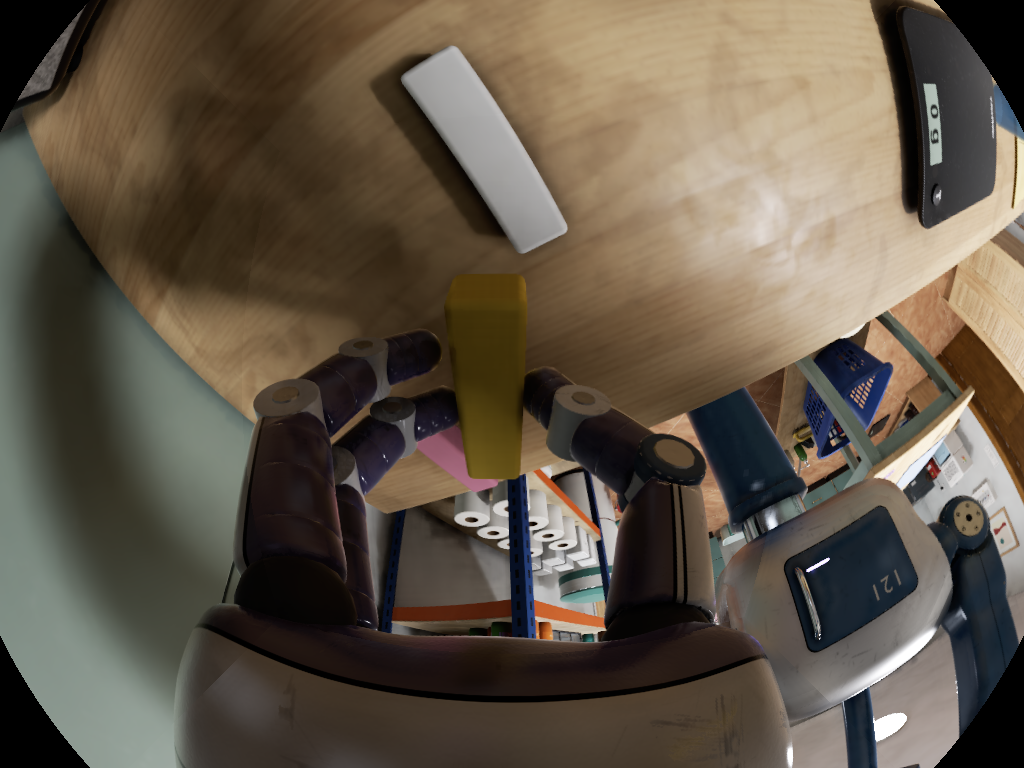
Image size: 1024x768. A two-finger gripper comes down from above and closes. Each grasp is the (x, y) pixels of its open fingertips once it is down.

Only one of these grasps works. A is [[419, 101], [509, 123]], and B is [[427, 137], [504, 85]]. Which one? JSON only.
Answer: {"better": "B", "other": "too_narrow"}

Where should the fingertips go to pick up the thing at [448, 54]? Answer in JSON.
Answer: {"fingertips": [[442, 176], [540, 122]]}

